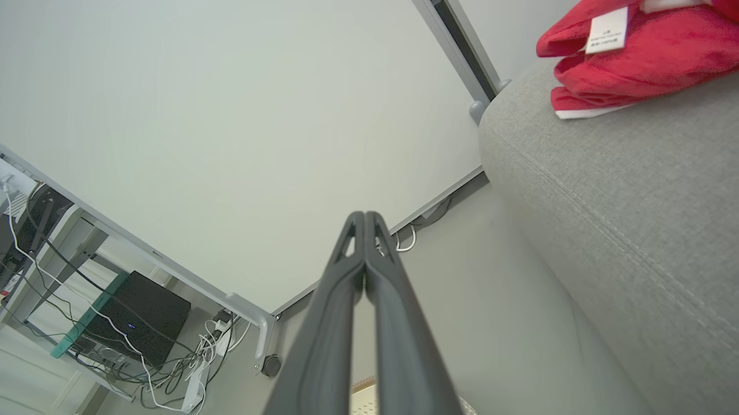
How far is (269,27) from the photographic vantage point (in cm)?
58.5

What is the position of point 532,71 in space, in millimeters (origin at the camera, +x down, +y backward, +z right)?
(-194, -397, 237)

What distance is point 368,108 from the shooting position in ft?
2.255

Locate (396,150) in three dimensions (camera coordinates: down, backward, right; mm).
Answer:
(-147, -748, 77)

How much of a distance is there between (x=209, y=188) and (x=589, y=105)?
31.94 inches

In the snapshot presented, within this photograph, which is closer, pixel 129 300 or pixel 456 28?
pixel 456 28

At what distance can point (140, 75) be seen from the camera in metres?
0.608

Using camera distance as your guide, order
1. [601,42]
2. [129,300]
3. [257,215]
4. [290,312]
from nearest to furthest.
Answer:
[601,42]
[257,215]
[290,312]
[129,300]

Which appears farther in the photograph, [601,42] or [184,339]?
[184,339]

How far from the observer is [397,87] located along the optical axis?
2.191 feet

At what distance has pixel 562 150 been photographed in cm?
27.2

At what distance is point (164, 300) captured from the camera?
6.344 ft

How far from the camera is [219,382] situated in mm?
1122

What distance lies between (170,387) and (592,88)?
6.272 feet

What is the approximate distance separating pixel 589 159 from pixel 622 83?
0.063 metres

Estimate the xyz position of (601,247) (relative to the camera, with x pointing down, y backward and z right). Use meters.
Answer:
(0.032, -0.214, 0.183)

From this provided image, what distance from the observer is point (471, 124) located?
2.396ft

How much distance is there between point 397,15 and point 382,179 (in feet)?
1.269

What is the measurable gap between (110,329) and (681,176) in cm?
216.6

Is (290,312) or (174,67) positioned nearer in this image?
(174,67)

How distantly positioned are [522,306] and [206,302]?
1.995m

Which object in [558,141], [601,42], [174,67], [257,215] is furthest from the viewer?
[257,215]

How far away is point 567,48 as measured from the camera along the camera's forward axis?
0.249 metres
